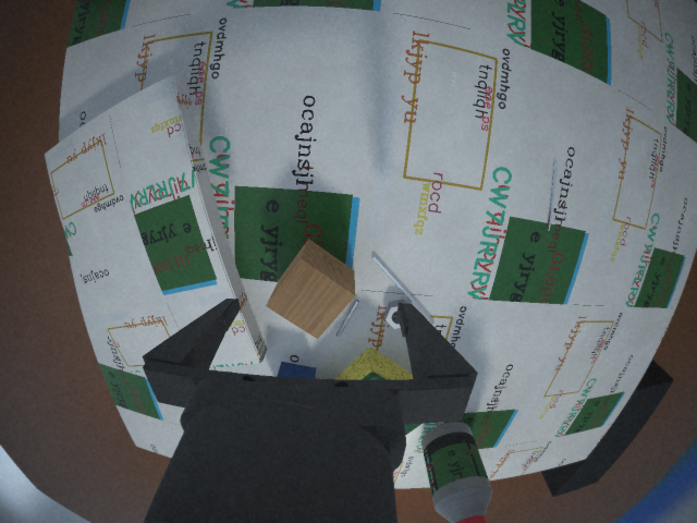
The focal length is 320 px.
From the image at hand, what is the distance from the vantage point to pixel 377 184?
0.211 metres

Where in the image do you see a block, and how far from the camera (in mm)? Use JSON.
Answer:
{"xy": [313, 290], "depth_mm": 193}

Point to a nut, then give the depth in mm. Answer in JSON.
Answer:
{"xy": [390, 311], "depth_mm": 233}

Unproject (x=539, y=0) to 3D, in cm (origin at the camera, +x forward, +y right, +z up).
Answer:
(15.4, 15.0, 20.4)

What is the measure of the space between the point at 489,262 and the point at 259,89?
0.694ft

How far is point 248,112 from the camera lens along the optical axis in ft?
0.632

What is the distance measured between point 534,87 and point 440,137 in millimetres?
89

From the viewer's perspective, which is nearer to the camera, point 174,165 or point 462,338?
point 174,165

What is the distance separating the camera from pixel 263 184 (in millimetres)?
211

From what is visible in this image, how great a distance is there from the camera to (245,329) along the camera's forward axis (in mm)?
229

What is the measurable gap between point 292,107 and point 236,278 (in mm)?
131

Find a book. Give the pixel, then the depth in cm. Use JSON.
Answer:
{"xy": [149, 226], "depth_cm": 20.0}

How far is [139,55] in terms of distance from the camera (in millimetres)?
171

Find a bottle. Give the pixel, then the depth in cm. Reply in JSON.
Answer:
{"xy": [456, 473], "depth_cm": 23.3}

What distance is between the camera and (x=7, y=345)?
107.5 centimetres

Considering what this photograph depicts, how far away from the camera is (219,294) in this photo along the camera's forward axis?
0.219m

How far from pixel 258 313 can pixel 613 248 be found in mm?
330

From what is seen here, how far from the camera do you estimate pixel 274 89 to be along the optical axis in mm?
188

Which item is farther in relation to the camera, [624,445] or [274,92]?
[624,445]

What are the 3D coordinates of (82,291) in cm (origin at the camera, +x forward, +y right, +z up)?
(24.3, -27.4, -3.1)

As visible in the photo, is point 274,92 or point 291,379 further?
point 274,92
